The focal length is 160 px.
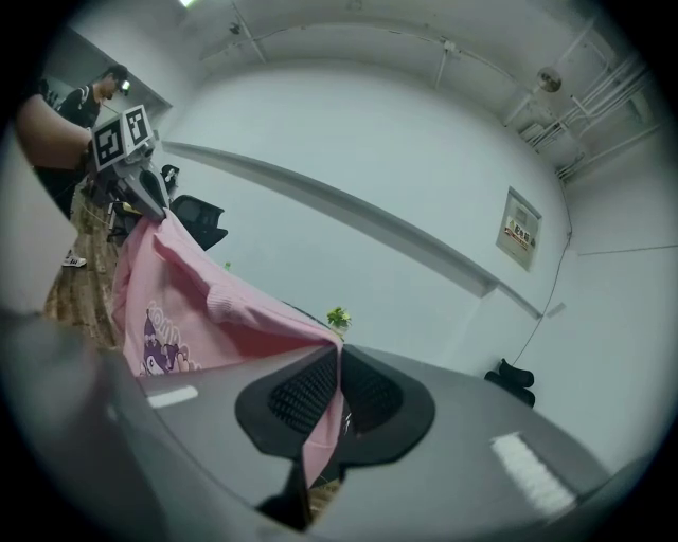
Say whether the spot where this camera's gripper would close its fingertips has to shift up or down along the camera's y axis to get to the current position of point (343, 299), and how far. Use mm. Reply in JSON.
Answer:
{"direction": "down", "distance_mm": 178}

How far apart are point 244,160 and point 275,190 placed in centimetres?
50.0

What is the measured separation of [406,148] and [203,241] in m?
1.51

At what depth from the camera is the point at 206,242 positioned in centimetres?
88.0

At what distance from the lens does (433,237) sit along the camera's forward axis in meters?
0.92

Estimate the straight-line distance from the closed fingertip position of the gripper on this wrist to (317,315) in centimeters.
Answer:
108.7

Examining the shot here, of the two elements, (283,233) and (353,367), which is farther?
(283,233)

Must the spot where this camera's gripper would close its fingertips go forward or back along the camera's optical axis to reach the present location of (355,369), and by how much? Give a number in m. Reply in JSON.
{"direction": "back", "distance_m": 0.019}

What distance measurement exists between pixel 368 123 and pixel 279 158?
2.381 ft

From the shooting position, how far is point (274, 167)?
1.10m

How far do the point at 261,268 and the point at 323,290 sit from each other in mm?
540

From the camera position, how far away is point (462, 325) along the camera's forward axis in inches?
39.94

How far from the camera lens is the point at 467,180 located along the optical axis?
874 millimetres

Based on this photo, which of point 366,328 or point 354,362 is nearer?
point 354,362

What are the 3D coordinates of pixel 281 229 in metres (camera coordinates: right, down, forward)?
(-0.484, -0.291, 1.177)

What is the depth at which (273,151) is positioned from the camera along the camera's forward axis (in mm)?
1041

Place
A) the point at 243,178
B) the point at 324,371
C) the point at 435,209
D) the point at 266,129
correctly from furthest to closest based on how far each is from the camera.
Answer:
the point at 243,178, the point at 266,129, the point at 435,209, the point at 324,371

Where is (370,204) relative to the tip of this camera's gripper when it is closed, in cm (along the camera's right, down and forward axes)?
(17.8, -44.7, 86.6)

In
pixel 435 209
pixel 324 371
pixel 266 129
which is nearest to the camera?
pixel 324 371

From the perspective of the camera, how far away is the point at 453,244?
2.914 feet

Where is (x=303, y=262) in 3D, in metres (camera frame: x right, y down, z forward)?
(-0.294, -0.033, 1.150)

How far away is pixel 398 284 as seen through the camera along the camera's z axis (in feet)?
3.54

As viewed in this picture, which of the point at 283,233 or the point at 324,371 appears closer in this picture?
the point at 324,371

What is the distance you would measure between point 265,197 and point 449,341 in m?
1.88

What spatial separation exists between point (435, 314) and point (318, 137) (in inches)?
62.36

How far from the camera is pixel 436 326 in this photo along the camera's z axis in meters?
1.04

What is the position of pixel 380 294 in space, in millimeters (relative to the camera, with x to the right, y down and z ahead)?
(261, 198, 1090)
